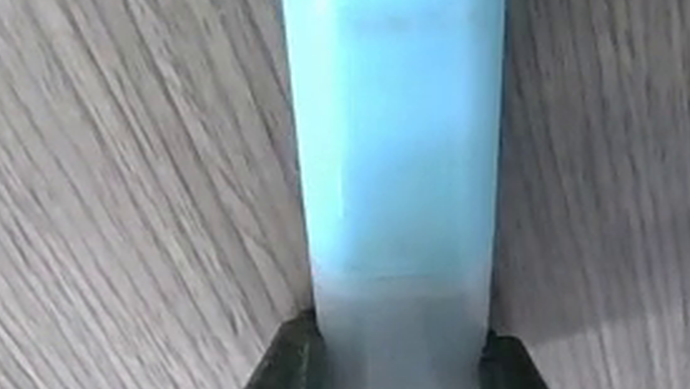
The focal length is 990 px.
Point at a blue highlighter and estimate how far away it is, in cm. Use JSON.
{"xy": [390, 3], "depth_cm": 10.1}
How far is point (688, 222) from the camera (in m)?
0.141
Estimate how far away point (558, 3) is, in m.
0.119
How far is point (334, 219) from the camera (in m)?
0.118
